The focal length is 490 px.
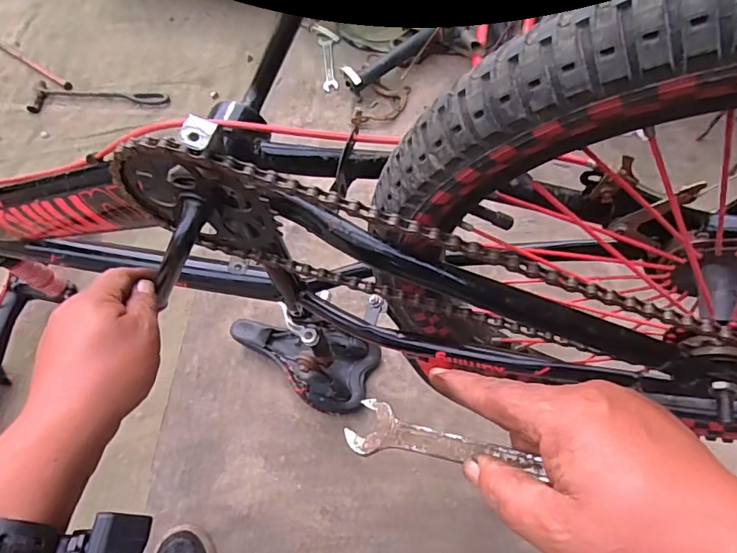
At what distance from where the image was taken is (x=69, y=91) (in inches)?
39.37

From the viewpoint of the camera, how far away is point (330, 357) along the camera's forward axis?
709 mm

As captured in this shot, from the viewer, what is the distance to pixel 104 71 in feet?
3.34

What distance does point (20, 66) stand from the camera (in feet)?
3.39

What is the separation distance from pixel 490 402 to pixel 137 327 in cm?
22.6

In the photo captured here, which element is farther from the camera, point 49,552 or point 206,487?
point 206,487

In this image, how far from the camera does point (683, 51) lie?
17.6 centimetres

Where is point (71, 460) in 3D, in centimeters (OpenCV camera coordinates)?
(-16.1, 10.0, 27.1)

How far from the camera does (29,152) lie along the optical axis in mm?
951

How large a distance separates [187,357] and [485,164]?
0.67 metres

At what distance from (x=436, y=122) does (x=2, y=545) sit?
0.29m

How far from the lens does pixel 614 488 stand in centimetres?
19.8

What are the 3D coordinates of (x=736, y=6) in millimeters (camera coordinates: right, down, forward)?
(123, -90, 164)

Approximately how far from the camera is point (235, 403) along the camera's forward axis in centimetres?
75.8

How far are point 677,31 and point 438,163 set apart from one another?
0.382ft

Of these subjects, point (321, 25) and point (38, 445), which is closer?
point (38, 445)

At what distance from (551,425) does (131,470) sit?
27.22 inches

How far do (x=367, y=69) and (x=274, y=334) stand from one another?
0.54 m

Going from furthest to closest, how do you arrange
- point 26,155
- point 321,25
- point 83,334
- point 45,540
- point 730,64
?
point 321,25
point 26,155
point 83,334
point 45,540
point 730,64

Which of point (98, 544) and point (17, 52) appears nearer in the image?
point (98, 544)

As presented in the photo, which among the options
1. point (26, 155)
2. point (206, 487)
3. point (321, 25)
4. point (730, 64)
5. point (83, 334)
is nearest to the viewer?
point (730, 64)

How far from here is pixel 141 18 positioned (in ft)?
3.57

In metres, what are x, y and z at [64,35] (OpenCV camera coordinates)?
(-0.641, -0.508, 1.051)
